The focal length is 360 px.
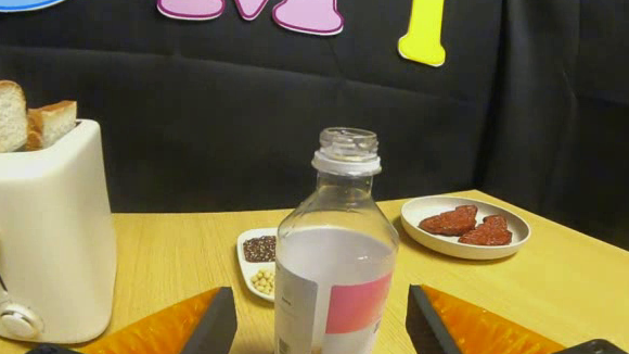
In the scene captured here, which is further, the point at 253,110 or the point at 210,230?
the point at 253,110

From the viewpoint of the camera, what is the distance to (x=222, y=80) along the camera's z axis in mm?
534

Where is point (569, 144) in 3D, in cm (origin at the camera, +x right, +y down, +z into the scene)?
(73.6, -8.9, 83.3)

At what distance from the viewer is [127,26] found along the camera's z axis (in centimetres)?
42.7

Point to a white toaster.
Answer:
(22, 231)

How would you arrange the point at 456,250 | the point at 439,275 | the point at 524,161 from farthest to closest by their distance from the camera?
the point at 524,161 → the point at 456,250 → the point at 439,275

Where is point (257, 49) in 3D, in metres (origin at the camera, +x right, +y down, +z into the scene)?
(-0.096, -0.239, 0.547)

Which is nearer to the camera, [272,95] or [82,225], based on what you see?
[82,225]

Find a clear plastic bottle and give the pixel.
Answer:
(335, 275)

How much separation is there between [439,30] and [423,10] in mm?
81

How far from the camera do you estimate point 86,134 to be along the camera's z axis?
0.250 m

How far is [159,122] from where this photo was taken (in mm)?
501

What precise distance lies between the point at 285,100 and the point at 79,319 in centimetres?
51.1

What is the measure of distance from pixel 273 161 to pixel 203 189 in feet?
0.452

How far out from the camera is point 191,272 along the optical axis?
0.315 m

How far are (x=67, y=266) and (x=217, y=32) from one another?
1.516 feet

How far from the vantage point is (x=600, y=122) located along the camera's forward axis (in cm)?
74.9

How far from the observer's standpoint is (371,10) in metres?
0.645

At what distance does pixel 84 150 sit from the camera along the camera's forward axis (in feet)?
0.733
